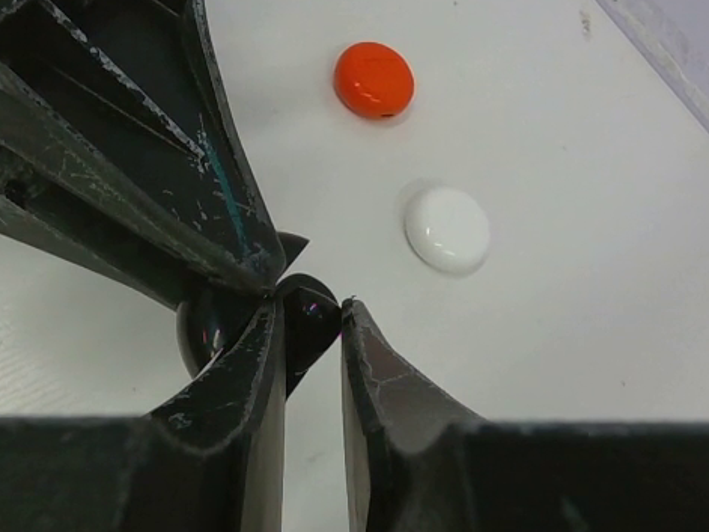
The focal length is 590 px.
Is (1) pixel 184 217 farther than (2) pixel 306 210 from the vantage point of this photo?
No

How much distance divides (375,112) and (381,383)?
0.876 feet

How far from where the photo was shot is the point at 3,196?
0.134 m

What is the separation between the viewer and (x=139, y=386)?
243 mm

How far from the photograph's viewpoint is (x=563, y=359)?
33.6 centimetres

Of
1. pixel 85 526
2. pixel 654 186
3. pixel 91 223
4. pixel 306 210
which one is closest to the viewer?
pixel 85 526

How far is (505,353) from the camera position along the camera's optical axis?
0.322m

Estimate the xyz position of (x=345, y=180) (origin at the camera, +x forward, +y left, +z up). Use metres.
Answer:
(0.323, 0.005, 0.047)

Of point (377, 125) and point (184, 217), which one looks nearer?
point (184, 217)

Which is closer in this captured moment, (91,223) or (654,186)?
(91,223)

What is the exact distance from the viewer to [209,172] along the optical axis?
13.5cm

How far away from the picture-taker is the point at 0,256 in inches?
9.41

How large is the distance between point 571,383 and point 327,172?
0.178 meters

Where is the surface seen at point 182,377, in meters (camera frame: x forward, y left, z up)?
(0.252, 0.074, -0.048)

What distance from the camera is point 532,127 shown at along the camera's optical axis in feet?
1.314

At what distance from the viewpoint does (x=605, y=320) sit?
360mm

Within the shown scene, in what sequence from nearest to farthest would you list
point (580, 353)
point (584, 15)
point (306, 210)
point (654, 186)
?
point (306, 210)
point (580, 353)
point (654, 186)
point (584, 15)

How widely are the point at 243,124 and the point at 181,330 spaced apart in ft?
0.647

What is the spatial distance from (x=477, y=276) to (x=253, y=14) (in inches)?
7.98

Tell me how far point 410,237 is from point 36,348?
0.188 metres

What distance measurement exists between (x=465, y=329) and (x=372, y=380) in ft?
0.765

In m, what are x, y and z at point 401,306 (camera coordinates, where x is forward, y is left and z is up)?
(0.308, -0.024, -0.021)

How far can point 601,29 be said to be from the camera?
1.570 feet
